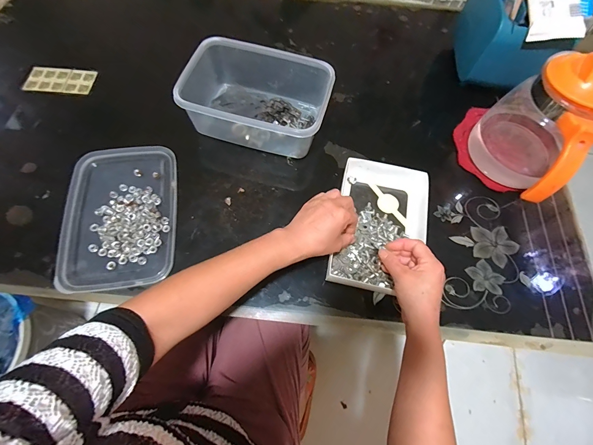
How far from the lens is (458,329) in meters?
0.430

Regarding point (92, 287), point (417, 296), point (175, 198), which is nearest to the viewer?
point (417, 296)

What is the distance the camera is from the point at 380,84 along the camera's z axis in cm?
60.7

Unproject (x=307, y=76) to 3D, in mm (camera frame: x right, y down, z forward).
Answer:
(22, -294, 596)

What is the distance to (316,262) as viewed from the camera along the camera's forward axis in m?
0.461

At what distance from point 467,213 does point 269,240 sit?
360mm

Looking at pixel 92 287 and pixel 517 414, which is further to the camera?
pixel 517 414

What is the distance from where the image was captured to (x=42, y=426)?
20.0 cm

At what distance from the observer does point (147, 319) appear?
0.305 meters

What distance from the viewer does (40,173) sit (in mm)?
484

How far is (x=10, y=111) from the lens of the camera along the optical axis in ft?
1.739

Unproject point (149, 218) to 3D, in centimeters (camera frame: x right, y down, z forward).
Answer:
(-23.1, -0.6, 46.3)

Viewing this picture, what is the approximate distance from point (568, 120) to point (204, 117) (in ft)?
1.799

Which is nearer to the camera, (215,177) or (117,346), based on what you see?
(117,346)

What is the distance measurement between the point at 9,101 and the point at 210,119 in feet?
1.223

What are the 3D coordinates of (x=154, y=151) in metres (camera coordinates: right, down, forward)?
(-0.249, -0.125, 0.518)

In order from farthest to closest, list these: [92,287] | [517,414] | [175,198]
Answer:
1. [517,414]
2. [175,198]
3. [92,287]

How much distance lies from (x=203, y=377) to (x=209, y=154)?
14.89 inches

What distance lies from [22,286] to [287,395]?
1.378 ft

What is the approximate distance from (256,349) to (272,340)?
0.089ft

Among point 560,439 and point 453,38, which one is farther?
point 560,439

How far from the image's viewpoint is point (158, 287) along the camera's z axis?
1.069 feet

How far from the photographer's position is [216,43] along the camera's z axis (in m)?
0.510
